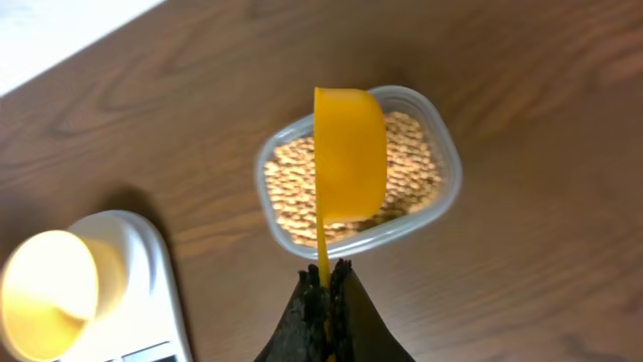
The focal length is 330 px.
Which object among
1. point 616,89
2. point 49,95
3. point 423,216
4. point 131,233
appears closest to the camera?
point 423,216

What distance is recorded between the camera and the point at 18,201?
0.450 meters

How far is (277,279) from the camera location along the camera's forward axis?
337 mm

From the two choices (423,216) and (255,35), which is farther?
(255,35)

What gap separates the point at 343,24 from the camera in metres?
0.371

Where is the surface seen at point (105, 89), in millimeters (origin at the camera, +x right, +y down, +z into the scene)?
(-293, -123, 446)

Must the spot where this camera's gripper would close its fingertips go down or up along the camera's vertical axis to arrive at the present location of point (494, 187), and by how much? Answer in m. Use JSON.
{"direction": "up", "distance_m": 0.027}

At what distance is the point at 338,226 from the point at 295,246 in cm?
3.8

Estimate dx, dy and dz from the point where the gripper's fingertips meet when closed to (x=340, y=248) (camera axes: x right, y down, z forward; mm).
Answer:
(17, 20, 161)

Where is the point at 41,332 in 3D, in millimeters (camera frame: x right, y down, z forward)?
(-275, 152, 321)

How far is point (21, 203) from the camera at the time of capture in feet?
1.471

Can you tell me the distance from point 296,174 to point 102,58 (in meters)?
0.378

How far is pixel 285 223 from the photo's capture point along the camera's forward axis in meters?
0.270

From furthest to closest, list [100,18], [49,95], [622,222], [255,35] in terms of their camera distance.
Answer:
[49,95], [100,18], [255,35], [622,222]

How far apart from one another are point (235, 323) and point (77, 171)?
30.0cm

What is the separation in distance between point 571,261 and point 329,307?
293 mm

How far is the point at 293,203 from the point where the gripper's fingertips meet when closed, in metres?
0.181

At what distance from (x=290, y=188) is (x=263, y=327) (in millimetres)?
157

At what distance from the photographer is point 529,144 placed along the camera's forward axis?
0.302 metres

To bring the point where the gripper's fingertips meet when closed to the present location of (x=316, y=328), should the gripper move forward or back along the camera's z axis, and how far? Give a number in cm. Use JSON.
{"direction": "back", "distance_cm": 2.6}

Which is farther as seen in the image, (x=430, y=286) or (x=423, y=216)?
(x=430, y=286)

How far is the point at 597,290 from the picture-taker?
267mm

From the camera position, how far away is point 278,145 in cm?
28.5

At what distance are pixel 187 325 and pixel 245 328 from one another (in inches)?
2.76

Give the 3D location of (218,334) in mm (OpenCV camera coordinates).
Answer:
(-106, 164, 343)

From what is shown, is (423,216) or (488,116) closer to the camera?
(423,216)

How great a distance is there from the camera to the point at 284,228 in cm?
27.0
